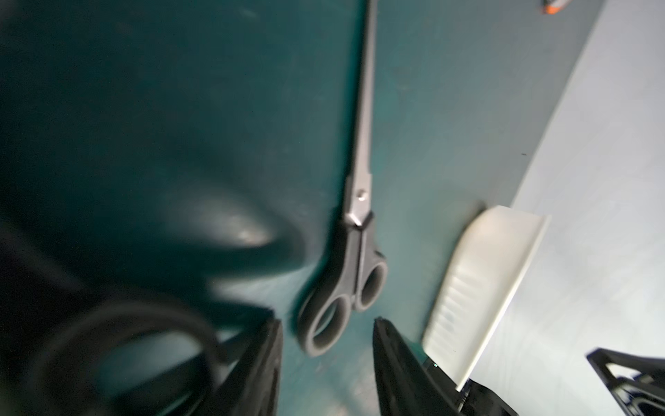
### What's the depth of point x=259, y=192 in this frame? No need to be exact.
0.07 meters

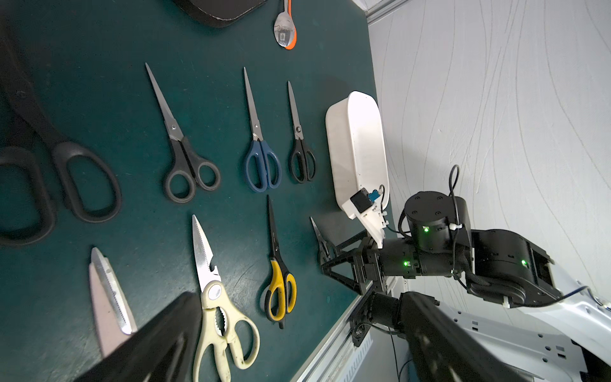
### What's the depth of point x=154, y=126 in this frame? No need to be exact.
0.22 meters

